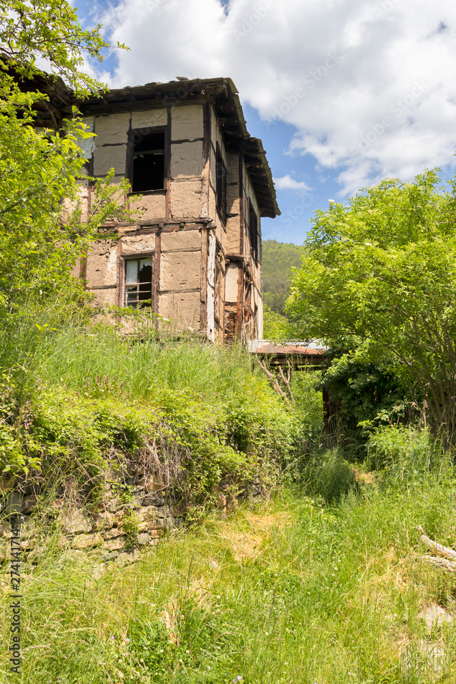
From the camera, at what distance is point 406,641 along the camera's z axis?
3.45 metres

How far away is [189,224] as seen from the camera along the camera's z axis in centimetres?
1039

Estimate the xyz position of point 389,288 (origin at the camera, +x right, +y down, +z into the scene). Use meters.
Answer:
(2.24, -0.74, 6.32)

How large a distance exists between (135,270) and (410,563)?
852cm

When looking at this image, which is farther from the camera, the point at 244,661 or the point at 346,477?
the point at 346,477

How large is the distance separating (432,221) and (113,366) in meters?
5.17

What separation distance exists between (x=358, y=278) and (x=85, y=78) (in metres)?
4.49

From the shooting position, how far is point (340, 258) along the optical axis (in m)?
7.00

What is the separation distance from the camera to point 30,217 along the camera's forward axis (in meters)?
3.70

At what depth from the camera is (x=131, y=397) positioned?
4902mm

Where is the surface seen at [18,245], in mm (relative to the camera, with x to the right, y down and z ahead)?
(-1795, -822, 3889)

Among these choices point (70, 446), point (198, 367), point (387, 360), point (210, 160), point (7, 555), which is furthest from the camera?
point (210, 160)

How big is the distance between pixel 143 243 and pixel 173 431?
692cm

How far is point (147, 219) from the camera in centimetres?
1068

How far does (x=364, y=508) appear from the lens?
17.8ft

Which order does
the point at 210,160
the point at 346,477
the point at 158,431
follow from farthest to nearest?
the point at 210,160 → the point at 346,477 → the point at 158,431

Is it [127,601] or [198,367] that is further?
[198,367]

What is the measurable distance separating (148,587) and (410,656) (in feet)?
6.36

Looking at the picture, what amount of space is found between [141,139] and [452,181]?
763 cm

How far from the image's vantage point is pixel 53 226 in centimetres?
512

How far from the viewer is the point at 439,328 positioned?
6.67 metres

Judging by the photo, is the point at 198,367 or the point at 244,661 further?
the point at 198,367

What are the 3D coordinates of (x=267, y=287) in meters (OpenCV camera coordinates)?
(5.70, -7.81, 65.31)
